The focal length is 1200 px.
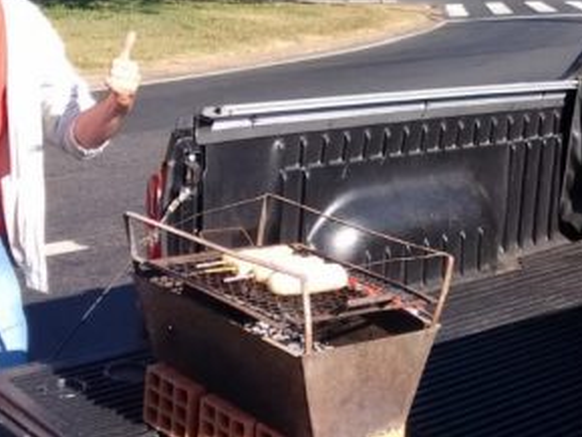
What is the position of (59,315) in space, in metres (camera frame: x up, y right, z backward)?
(-0.46, -1.09, -5.72)

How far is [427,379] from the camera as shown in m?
3.49

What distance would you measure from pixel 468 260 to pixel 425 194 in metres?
0.41

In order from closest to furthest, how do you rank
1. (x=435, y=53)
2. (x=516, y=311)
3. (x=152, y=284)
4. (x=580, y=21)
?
(x=152, y=284) < (x=516, y=311) < (x=435, y=53) < (x=580, y=21)

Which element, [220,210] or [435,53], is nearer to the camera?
[220,210]

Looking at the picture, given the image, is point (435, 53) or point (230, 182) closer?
point (230, 182)

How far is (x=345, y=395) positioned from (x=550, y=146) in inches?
99.2

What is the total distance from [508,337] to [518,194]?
0.88 meters

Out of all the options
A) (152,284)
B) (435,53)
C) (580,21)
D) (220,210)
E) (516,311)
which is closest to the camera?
(152,284)

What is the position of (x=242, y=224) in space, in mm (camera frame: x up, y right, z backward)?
(-17, -138, -3461)

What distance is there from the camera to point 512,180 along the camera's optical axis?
15.0ft

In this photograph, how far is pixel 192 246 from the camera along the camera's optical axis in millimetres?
3358

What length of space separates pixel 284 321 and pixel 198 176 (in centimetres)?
82

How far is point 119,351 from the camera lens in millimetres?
3444

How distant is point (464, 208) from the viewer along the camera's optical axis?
4.27 m

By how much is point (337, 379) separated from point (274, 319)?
21 centimetres

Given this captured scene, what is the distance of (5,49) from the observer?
3.30 metres

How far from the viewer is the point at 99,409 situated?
3064 mm

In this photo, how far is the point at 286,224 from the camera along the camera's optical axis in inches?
141

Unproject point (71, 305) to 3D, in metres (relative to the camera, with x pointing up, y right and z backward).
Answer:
(-0.42, -1.06, -5.87)

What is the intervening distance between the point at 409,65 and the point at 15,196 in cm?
1378

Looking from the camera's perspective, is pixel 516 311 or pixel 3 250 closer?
pixel 3 250

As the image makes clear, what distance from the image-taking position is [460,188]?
14.0ft
